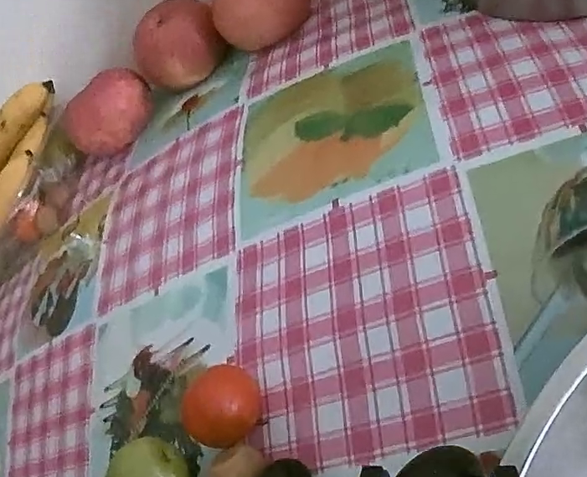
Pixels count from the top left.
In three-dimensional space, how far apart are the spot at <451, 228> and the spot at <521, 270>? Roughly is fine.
Approximately 4 centimeters
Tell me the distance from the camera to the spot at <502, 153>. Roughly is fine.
Approximately 22 centimeters
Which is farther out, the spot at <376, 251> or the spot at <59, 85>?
The spot at <59, 85>
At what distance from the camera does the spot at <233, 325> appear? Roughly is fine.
Approximately 25 centimeters
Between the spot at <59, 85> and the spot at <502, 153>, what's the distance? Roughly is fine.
Approximately 44 centimeters
